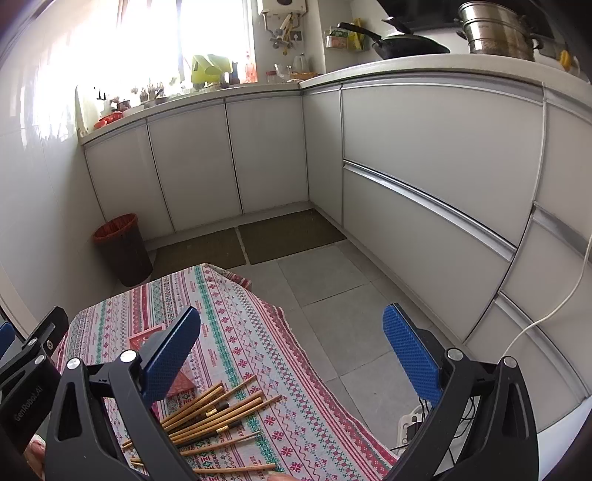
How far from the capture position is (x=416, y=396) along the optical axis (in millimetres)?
445

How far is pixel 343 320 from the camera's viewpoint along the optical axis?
712mm

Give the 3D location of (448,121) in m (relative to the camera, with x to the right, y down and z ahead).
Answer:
(0.353, -0.278, 0.368)

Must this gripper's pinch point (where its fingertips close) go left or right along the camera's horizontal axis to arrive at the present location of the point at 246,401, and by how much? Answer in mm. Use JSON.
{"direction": "left", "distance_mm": 71}

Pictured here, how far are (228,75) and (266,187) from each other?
90.8 cm

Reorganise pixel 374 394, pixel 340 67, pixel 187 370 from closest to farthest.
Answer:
pixel 187 370
pixel 374 394
pixel 340 67

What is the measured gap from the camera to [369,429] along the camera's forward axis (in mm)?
400

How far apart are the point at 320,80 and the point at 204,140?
61.2 cm

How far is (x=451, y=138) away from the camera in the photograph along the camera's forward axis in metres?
0.382

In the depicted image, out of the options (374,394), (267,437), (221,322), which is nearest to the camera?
(267,437)

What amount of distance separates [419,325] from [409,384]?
22.4 centimetres

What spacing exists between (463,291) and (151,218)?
1368mm

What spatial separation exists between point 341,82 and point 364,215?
53.0cm

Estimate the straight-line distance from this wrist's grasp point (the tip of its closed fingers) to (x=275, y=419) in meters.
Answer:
0.254

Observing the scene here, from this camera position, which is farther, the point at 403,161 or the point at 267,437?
the point at 403,161

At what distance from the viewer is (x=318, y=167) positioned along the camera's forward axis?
1.102 m

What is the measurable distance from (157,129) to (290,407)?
3.842 feet

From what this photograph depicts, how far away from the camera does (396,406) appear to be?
0.436m

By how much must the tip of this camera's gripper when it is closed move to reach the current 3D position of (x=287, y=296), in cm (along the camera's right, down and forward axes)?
(-1.9, 15.6, 69.9)

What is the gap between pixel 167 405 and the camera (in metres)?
0.267

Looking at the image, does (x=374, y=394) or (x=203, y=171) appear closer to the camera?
(x=374, y=394)

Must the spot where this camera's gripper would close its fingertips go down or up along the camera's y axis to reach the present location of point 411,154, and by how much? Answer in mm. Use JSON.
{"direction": "up", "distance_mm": 281}

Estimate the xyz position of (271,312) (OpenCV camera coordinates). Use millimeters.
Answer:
(-44, 138, 454)

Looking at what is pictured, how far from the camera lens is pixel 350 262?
0.964 m

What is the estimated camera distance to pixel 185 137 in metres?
0.928

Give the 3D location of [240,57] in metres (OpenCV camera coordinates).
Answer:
(-0.372, -1.351, 1.202)

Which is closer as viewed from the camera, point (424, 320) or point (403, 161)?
point (403, 161)
